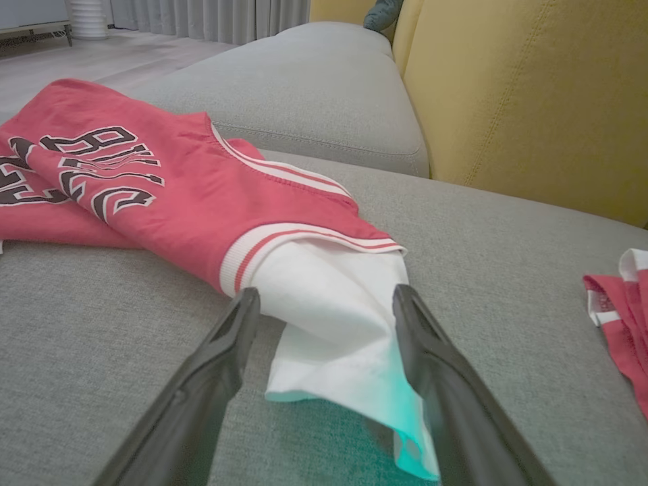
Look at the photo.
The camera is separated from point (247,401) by five inches.
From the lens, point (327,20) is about ninety-eight inches away.
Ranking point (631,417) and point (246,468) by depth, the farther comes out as point (631,417).
